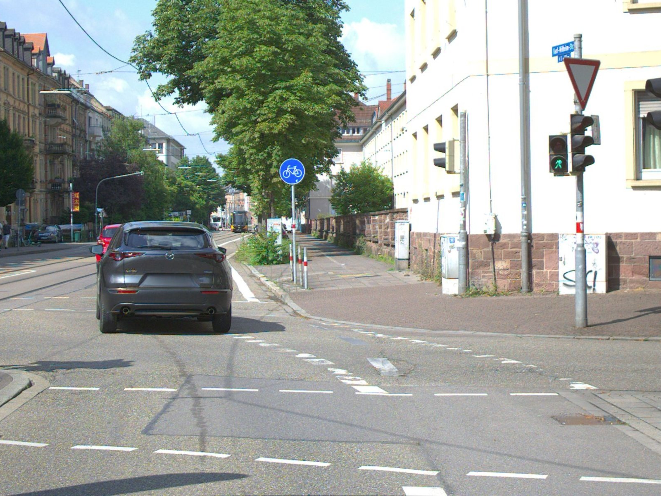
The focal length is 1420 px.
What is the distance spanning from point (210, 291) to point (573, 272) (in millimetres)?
8172

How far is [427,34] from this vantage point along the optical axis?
3566cm

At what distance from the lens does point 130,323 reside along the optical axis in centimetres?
1879

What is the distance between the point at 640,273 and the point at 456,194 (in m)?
5.75

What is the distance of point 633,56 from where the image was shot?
2420cm

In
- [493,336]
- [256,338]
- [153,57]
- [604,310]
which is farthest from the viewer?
[153,57]

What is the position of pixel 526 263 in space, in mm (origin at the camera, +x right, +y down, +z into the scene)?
(3437, 269, 24853)

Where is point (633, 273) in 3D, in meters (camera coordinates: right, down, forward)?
(5.17, 0.44, 24.26)

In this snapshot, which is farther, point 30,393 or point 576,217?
point 576,217

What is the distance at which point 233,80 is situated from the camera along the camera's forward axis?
5879 centimetres

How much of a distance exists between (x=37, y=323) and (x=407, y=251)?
71.4 feet

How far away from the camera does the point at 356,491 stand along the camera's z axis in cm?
830

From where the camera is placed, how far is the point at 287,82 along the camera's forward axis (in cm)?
5346

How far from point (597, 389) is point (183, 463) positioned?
556cm

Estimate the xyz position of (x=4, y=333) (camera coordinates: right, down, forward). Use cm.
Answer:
(-433, 113, 1872)

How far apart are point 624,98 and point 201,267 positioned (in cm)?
934

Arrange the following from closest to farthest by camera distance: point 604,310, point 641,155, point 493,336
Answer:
point 493,336
point 604,310
point 641,155

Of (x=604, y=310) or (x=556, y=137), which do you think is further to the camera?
(x=556, y=137)

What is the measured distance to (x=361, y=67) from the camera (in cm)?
6827

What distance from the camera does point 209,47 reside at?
6207 cm

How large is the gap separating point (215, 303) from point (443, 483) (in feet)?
32.7

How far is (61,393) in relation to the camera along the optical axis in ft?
41.5

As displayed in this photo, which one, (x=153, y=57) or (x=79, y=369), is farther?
(x=153, y=57)
